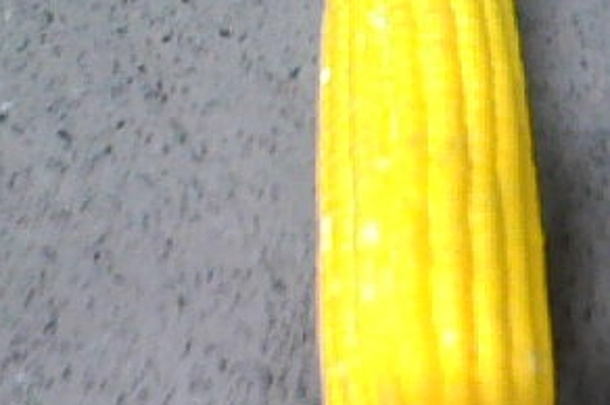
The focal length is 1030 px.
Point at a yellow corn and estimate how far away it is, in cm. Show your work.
Pixel: (429, 249)
Endpoints: (317, 167), (532, 150)
Size in the image = √((532 − 317)² + (167 − 150)²) = 216 px
Real size ≈ 4.8 cm
Depth = focal length × real size / size in the image = 1030 × 4.8 / 216 = 22.9 cm
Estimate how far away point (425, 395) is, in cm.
21.1
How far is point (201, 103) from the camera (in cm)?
27.4
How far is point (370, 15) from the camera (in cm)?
23.3
